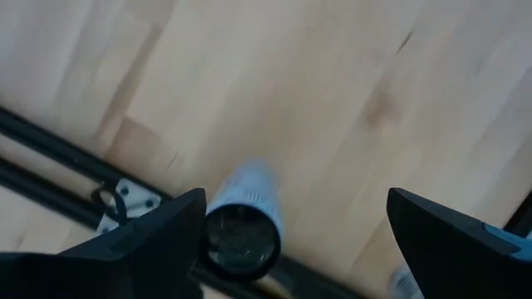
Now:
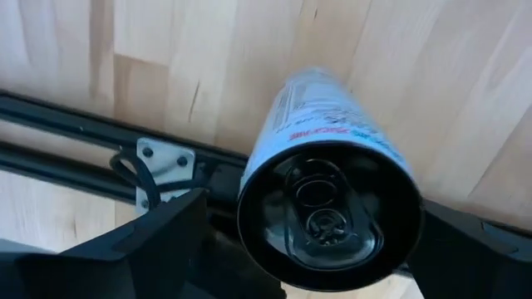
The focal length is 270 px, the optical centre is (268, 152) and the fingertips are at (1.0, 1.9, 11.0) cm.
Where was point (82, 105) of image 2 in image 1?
[82, 143]
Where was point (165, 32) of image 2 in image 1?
[167, 114]
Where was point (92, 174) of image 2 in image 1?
[67, 198]
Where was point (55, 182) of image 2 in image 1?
[29, 196]
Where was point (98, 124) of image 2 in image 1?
[90, 160]
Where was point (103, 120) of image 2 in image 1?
[95, 158]
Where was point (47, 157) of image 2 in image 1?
[31, 175]
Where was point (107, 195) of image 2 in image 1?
[73, 218]
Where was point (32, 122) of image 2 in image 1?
[33, 145]
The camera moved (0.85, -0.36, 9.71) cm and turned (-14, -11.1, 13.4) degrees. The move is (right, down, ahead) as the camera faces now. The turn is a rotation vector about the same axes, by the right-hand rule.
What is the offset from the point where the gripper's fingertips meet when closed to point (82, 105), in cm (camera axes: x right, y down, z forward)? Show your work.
Same point in image 1: (82, 143)
Lens distortion: small
Corrected for the turn = (82, 143) rotated by (14, 11.1, -13.4) degrees = (143, 115)
Disparity in x = 143 - 82 = 61 px
Pixels from centre = 143 - 268 = -125 px
Depth = (focal length × move right - pixels from centre × move ahead) / disparity = (270 × 0.85 - (-125) × 9.71) / 61 = (229.5 - (-1213.75)) / 61 = 1443.25 / 61 = 23.7 cm
Right of the camera ≈ -16.6 cm
Down from the camera ≈ -4.2 cm
Offset = (right, down, depth) - fingertips = (-16.6, -4.2, 23.7) - (1.0, 1.9, 11.0) = (-17.6, -6.1, 12.7) cm
Between the fingers? no
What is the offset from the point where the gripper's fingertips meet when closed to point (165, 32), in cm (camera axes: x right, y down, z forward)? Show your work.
Same point in image 1: (167, 114)
Lens distortion: small
Corrected for the turn = (167, 114) rotated by (14, 11.1, -13.4) degrees = (206, 67)
Disparity in x = 206 - 165 = 41 px
Pixels from centre = 206 - 268 = -62 px
Depth = (focal length × move right - pixels from centre × move ahead) / disparity = (270 × 0.85 - (-62) × 9.71) / 41 = (229.5 - (-602.02)) / 41 = 831.52 / 41 = 20.3 cm
Right of the camera = (x - centre x) × depth / focal length = (165 - 268) × 20.3 / 270 = -7.7 cm
Down from the camera = (y - centre y) × depth / focal length = (32 - 152) × 20.3 / 270 = -9.0 cm
Offset = (right, down, depth) - fingertips = (-7.7, -9.0, 20.3) - (1.0, 1.9, 11.0) = (-8.7, -10.9, 9.3) cm
Between the fingers? no
